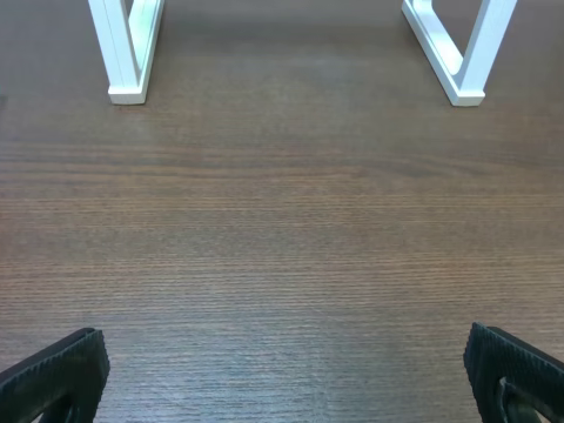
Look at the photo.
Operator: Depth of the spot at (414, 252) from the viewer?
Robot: About 25.0 cm.
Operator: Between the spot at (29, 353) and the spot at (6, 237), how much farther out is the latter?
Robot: About 3.7 cm.
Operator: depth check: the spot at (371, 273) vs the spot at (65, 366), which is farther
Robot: The spot at (371, 273).
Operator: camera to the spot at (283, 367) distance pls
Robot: About 20.4 cm.
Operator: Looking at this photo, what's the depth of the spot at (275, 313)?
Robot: About 22.1 cm.
